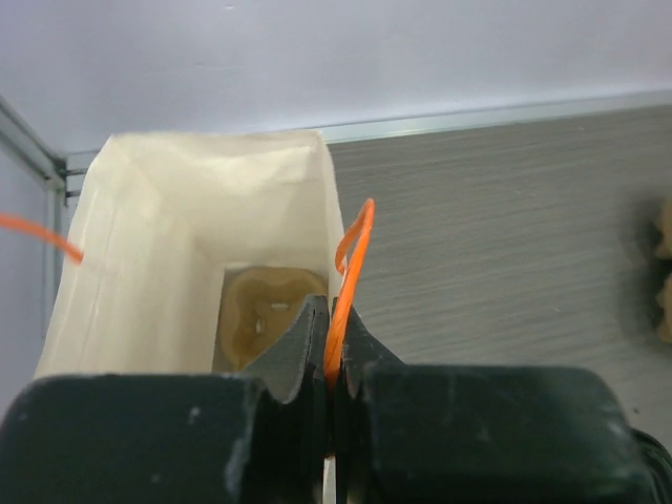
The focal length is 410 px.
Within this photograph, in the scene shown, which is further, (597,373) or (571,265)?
(571,265)

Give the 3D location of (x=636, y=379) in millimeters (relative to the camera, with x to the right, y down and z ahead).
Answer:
(352, 147, 479)

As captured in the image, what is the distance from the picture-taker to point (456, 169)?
1.802 feet

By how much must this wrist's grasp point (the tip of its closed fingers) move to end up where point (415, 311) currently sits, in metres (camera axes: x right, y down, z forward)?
(0.094, 0.048, 0.328)

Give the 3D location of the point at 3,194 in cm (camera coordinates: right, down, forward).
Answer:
(-34.4, -6.1, 42.0)

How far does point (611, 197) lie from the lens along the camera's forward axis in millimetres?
561

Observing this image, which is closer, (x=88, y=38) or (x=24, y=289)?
(x=88, y=38)

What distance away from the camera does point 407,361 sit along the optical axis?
0.458m

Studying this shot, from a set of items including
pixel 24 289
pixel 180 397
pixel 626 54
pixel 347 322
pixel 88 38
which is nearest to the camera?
pixel 180 397

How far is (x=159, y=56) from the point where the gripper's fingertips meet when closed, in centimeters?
38.2

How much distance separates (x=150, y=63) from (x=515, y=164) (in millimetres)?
464

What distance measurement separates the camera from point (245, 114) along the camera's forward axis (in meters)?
0.517

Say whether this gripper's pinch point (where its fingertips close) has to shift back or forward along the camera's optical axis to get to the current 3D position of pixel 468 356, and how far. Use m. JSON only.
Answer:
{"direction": "forward", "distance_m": 0.317}

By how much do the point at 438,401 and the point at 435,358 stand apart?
454 millimetres

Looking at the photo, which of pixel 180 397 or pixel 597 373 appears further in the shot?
pixel 597 373

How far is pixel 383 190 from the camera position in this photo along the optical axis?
52.7 cm

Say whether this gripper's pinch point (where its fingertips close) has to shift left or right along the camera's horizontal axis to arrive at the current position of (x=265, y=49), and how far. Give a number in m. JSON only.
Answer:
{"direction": "left", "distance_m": 0.072}

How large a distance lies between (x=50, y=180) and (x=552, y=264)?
625 mm

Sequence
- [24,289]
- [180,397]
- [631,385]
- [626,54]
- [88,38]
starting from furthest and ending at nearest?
[626,54] > [631,385] > [24,289] > [88,38] > [180,397]

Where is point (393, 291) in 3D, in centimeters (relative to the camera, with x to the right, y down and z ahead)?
(6.6, 4.3, 48.3)

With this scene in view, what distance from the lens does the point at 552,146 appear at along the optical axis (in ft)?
1.904

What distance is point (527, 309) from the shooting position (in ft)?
1.619

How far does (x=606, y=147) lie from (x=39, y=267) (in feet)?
2.474

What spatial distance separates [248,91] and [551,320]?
45.1 cm

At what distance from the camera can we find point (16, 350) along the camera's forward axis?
40.2cm

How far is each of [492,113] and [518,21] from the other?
0.142 meters

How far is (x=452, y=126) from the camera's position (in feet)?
1.889
